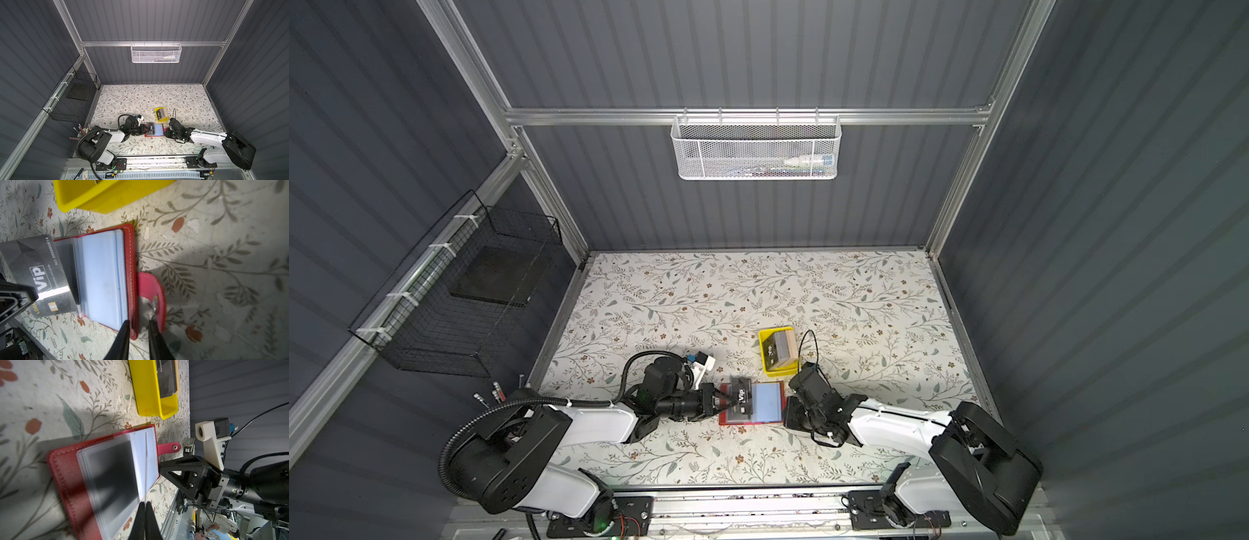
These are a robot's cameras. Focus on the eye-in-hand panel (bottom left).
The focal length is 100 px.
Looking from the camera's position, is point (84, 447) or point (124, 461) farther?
point (124, 461)

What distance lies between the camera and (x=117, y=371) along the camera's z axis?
0.119 m

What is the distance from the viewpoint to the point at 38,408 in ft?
0.213

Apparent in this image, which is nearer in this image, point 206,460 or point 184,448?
point 206,460

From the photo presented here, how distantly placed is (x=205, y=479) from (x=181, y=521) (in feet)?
1.092

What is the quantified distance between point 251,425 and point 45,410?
0.733m

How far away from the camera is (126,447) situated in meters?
0.119

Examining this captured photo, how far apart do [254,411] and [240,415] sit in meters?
0.049

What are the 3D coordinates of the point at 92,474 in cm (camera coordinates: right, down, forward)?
(-4.4, 1.9, 8.4)

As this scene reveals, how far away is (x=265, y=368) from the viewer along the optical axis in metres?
0.437

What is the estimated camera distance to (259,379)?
0.451 metres

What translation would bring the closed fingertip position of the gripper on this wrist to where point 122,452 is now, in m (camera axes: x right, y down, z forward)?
(-0.023, -0.049, 0.020)

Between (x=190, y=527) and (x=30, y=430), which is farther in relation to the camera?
(x=190, y=527)

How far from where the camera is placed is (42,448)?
6.7 cm

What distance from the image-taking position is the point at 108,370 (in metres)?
0.110

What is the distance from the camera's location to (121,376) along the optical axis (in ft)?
0.415

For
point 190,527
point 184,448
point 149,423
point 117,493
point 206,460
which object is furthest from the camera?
point 190,527

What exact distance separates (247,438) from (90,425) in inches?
27.99

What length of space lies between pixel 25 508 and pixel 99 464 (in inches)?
1.86

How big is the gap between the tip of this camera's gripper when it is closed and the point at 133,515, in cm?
7.1

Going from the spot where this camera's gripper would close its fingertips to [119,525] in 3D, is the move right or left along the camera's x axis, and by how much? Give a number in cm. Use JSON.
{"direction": "left", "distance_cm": 2.7}

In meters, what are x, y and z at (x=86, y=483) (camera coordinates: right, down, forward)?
(-0.046, 0.025, 0.081)

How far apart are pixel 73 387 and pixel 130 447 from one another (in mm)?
75

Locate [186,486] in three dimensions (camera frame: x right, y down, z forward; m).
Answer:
(0.084, 0.068, 0.202)

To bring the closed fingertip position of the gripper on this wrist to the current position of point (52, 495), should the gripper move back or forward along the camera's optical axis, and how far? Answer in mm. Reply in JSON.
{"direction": "back", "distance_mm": 23}

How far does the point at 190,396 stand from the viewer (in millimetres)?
602

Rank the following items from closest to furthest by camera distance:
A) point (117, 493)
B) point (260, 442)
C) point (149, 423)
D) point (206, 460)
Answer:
point (117, 493) → point (149, 423) → point (206, 460) → point (260, 442)
